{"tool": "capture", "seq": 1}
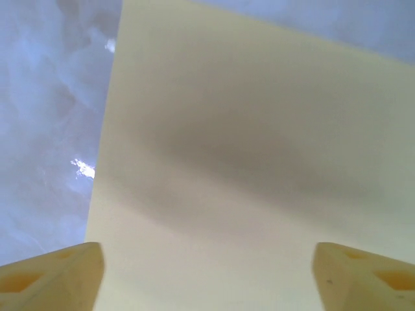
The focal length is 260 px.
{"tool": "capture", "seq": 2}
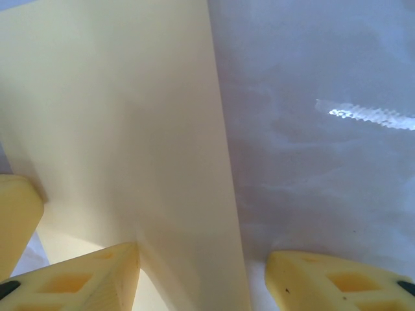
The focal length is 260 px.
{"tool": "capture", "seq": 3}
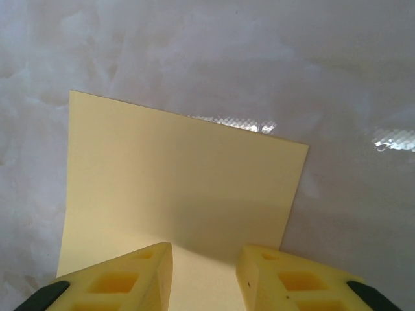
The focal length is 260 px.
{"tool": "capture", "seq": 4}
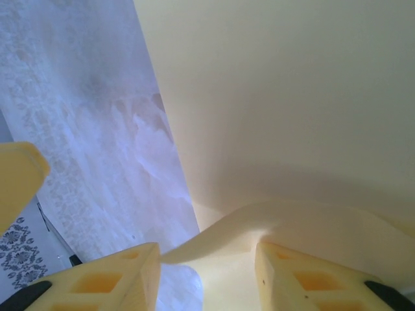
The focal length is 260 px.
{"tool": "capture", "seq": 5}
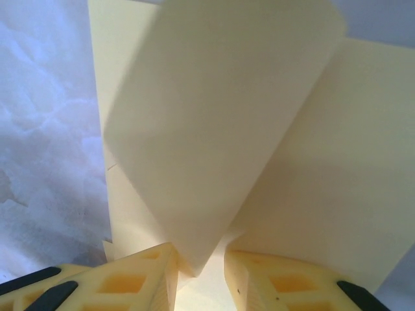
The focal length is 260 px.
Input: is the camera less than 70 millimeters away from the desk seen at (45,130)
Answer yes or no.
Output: No.
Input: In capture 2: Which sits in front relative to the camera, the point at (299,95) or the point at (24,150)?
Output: The point at (299,95).
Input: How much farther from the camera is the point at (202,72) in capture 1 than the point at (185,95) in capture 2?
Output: 38 millimeters.
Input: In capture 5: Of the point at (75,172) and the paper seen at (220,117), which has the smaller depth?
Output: The paper seen at (220,117).
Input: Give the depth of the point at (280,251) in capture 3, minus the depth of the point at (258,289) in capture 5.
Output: 24 millimeters.
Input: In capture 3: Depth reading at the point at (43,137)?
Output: 114 millimeters.
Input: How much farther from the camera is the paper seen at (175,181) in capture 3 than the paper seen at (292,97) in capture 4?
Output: 30 millimeters.
